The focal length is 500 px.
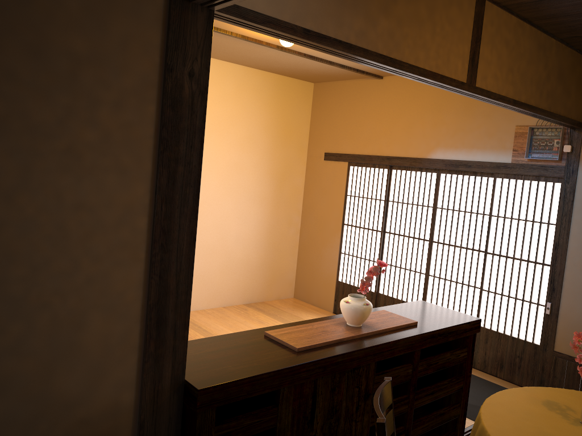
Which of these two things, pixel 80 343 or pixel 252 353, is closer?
pixel 80 343

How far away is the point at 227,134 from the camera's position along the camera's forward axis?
6217 millimetres

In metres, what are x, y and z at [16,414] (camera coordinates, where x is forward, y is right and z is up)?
(1.65, -0.90, -0.69)

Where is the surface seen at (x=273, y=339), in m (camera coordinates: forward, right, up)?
(2.61, -0.09, -0.70)

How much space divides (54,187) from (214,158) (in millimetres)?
4517

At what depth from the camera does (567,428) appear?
2.53 m

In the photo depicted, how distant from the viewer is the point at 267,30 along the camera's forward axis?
217cm

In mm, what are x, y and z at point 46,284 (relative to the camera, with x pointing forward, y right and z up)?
(1668, -810, -267)

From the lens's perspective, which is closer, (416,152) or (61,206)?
(61,206)

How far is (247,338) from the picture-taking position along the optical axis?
2600 millimetres

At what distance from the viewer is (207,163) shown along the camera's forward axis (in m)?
6.08

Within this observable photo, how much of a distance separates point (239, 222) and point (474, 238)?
2.86m

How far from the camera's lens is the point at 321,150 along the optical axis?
689 centimetres

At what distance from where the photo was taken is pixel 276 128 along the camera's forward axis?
6.70 m

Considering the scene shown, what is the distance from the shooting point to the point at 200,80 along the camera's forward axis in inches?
76.1

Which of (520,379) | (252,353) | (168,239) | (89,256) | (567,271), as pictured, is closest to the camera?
(89,256)

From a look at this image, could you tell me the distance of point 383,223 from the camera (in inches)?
239

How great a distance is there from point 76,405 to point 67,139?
36.8 inches

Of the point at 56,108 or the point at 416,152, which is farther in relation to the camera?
the point at 416,152

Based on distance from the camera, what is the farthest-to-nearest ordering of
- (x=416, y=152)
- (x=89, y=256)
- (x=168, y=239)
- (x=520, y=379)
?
(x=416, y=152), (x=520, y=379), (x=168, y=239), (x=89, y=256)

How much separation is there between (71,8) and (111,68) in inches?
8.5

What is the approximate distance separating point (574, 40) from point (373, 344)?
292 centimetres

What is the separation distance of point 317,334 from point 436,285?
5.37 meters
